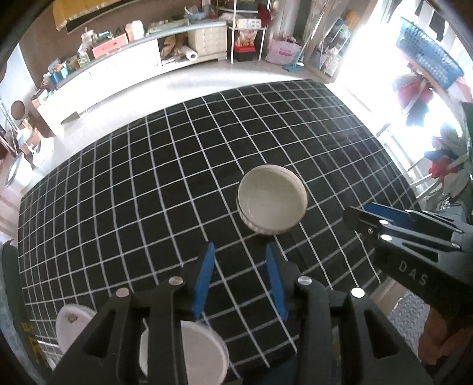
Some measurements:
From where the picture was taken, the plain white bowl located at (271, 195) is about 222 mm away.
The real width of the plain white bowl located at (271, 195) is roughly 90 mm.
